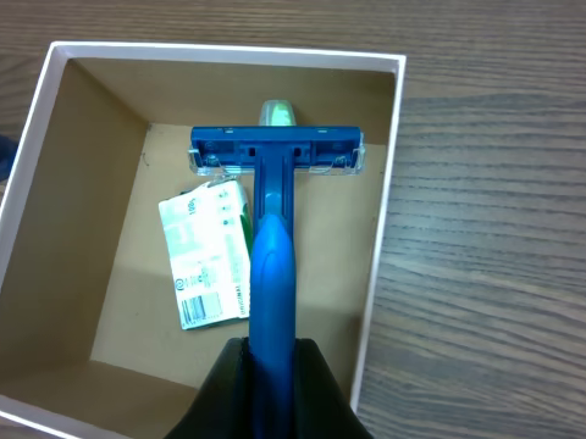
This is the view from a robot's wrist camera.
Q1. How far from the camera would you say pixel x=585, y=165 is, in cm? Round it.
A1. Around 25cm.

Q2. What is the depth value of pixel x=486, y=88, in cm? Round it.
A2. Looks like 27cm.

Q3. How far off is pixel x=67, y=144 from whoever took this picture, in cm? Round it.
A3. Roughly 22cm.

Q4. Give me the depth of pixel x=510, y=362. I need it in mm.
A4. Its depth is about 235mm.

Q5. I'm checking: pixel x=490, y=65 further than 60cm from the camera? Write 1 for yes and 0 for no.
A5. 0

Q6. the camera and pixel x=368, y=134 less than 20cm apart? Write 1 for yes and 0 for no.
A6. 0

